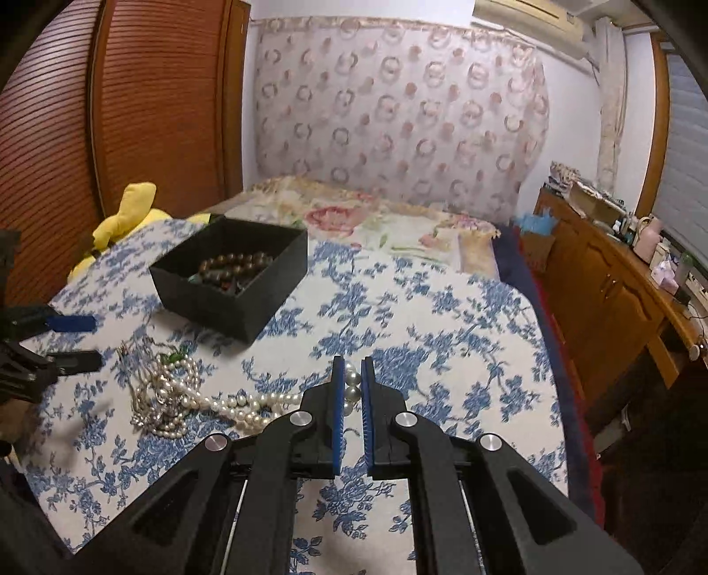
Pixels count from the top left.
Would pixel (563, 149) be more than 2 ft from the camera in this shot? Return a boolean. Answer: True
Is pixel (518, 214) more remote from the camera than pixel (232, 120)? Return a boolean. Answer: True
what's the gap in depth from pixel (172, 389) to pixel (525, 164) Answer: About 4.6 ft.
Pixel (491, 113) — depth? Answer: About 4.7 ft.
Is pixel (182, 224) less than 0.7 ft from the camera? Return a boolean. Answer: False
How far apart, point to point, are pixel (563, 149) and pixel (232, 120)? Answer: About 8.0 ft.
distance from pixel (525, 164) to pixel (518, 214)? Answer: About 1.4 ft.
